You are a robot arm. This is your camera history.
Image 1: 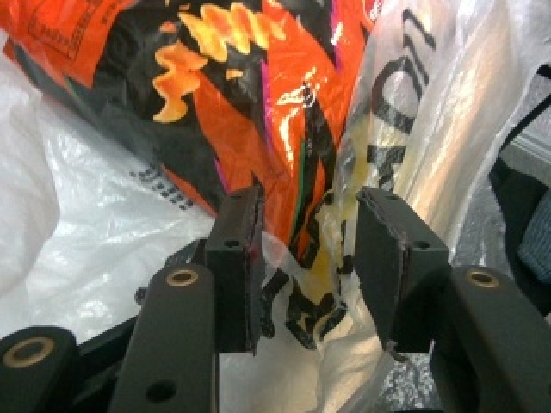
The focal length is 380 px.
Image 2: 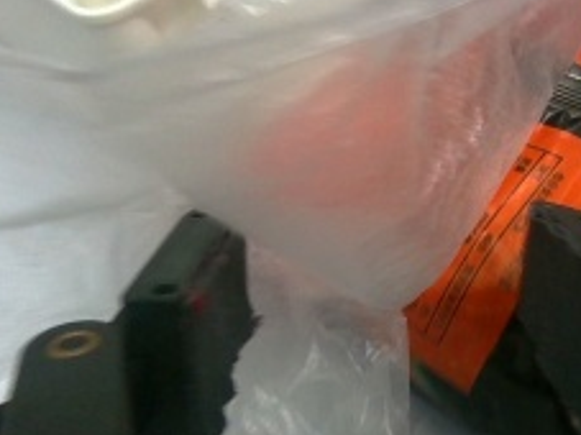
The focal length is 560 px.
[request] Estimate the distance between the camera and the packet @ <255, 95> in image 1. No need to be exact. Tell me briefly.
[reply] 13cm, roughly.
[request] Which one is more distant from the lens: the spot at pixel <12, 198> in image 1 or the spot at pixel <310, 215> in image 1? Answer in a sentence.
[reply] The spot at pixel <12, 198> in image 1 is further.
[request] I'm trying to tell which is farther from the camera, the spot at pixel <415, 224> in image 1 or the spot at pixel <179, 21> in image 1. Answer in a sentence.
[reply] That's the spot at pixel <179, 21> in image 1.
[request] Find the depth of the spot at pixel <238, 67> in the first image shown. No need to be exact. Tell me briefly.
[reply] Maybe 13cm.
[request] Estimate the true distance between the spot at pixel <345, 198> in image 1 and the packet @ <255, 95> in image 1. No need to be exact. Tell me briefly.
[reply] Approximately 5cm.
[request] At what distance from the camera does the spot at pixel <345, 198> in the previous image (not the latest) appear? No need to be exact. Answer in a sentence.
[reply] The depth is 13cm.
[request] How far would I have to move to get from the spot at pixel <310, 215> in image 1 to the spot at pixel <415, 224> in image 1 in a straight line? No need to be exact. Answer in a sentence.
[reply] That's roughly 5cm.
